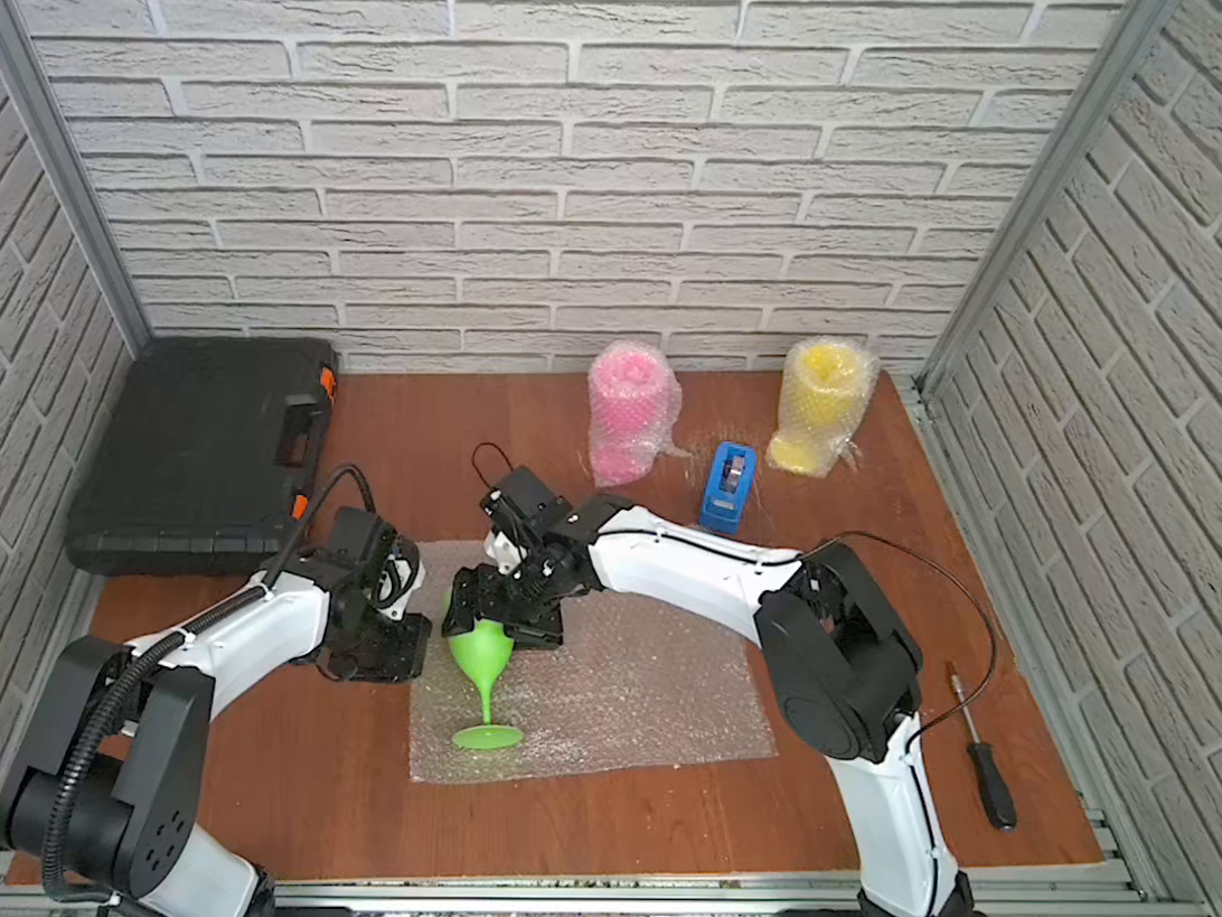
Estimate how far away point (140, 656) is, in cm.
49.3
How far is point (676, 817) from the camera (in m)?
0.840
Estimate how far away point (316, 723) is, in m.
0.899
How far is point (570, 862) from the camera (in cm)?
81.3
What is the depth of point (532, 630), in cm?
84.8
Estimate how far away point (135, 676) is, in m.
0.459
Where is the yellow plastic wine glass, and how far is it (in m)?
(819, 401), 0.992 m
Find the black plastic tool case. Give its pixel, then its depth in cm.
(200, 461), 103.0 cm
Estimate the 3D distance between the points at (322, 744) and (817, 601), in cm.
55.8
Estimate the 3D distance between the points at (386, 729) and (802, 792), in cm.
45.0
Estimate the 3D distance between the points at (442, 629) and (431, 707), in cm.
8.4
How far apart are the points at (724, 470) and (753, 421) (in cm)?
15.2
